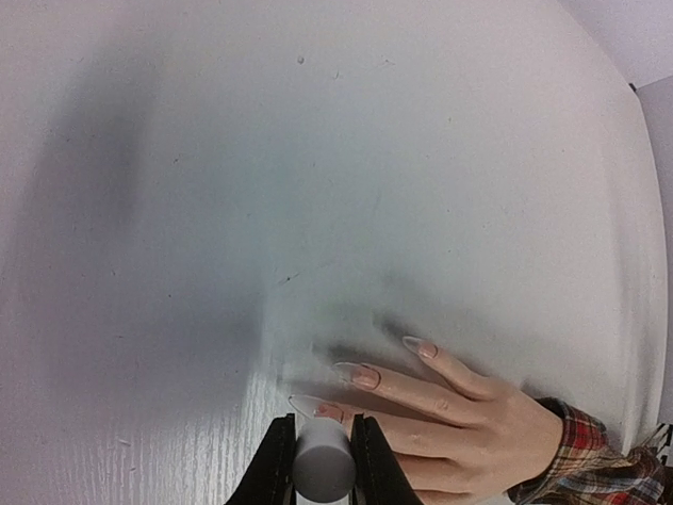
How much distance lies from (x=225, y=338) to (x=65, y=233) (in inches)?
3.28

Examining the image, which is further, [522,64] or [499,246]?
[522,64]

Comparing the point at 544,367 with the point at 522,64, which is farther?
the point at 522,64

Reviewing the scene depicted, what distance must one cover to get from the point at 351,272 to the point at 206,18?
0.158m

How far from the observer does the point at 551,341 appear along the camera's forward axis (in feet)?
0.854

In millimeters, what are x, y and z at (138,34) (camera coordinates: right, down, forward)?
(-100, -110, 142)

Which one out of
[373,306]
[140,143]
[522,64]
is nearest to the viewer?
[140,143]

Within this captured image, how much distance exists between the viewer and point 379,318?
186 mm

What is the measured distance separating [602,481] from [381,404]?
0.279m

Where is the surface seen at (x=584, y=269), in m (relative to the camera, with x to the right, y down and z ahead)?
(0.244, 0.017, 0.301)

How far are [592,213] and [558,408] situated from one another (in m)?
0.226

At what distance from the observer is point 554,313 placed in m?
0.266

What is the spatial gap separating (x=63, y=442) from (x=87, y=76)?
0.546ft

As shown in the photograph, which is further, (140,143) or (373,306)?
(373,306)

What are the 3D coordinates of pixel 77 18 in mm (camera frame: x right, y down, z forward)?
(-134, -121, 126)

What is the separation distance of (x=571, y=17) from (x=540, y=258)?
0.486 meters

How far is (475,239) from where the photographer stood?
0.226m

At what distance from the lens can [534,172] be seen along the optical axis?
273 millimetres

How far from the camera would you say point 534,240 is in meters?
0.260

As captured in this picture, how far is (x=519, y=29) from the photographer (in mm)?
313

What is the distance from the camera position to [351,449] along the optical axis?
7.7 centimetres

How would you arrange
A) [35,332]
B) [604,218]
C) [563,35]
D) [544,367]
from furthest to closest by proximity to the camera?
[563,35] → [604,218] → [544,367] → [35,332]

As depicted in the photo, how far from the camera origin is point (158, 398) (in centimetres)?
13.2
